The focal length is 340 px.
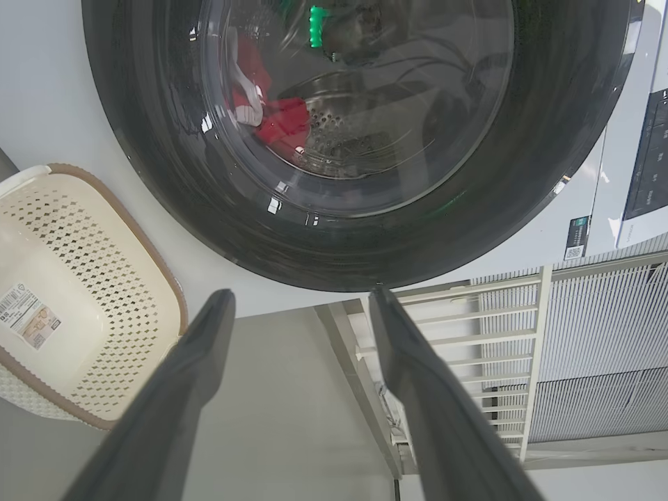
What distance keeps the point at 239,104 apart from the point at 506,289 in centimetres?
136.6

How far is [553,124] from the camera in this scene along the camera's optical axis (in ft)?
1.049

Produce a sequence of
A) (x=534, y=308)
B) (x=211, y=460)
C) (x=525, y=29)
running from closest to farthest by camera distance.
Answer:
(x=525, y=29) < (x=211, y=460) < (x=534, y=308)

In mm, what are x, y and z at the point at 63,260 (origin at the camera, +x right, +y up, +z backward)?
(-380, -15, -438)

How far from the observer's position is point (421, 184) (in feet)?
1.273

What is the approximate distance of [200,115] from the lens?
35.2cm

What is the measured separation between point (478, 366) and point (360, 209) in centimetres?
162.0

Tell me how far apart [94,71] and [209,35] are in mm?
118

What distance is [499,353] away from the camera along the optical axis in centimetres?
169.7

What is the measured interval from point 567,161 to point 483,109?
91 millimetres

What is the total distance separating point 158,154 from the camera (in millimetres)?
343

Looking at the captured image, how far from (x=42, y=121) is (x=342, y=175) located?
0.368 meters

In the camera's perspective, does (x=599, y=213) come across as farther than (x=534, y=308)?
No

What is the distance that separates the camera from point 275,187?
411 mm

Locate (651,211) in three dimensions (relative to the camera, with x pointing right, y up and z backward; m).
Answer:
(0.380, 0.046, -0.425)

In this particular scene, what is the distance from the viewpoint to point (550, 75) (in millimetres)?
302

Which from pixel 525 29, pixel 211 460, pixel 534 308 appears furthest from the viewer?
pixel 534 308

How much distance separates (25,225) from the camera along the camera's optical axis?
0.394 m

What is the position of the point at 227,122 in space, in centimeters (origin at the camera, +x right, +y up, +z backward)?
(-12.6, 15.1, -38.7)

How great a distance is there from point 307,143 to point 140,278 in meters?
0.308

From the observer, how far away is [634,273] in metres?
1.415

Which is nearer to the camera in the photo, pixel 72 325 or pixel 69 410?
pixel 69 410
